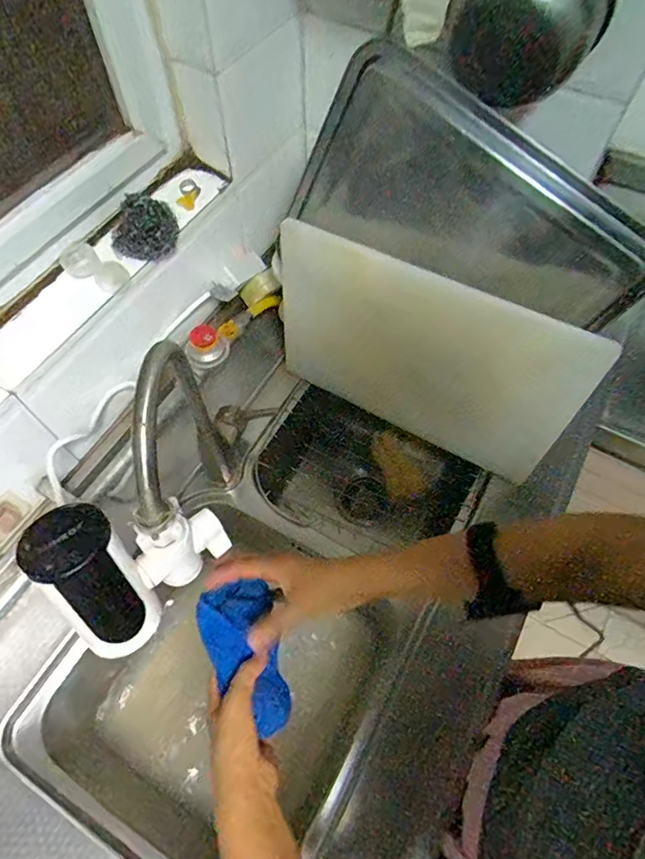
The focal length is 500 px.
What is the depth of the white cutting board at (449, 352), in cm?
64.9
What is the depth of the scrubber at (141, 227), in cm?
58.7
